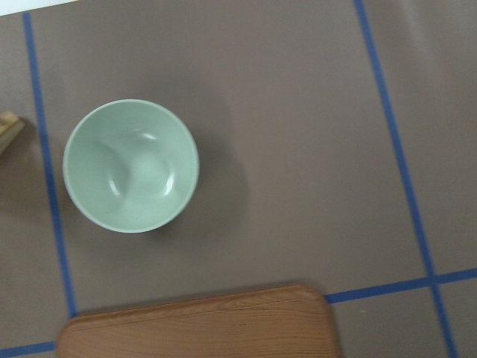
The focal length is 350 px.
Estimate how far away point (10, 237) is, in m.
0.406
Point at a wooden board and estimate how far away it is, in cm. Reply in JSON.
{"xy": [284, 321], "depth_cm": 37.3}
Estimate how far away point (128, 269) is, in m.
0.396
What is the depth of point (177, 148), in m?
0.373
